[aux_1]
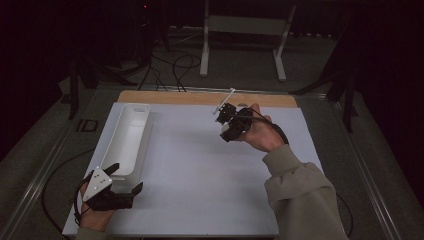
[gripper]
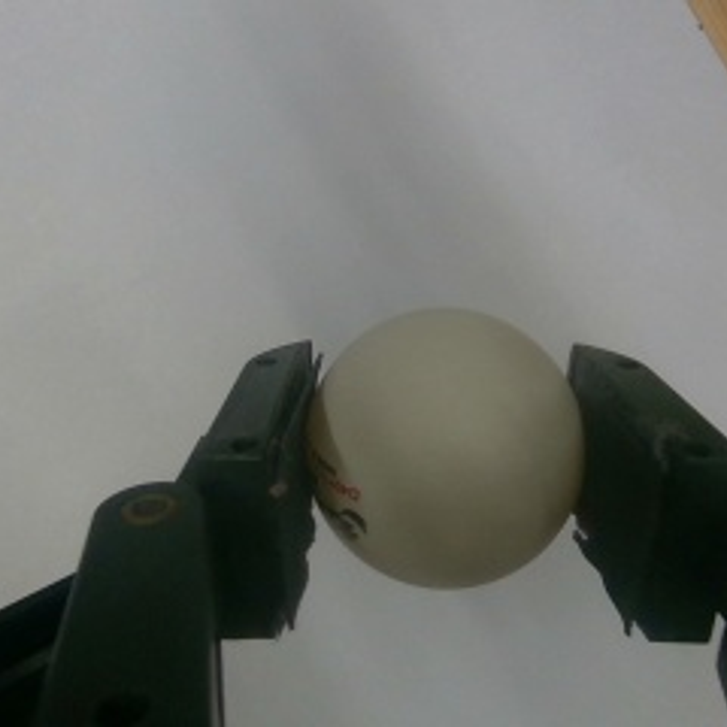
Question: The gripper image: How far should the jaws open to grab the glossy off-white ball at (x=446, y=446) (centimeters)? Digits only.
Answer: 3.6

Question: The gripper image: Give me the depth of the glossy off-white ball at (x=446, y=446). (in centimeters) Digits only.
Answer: 8.2

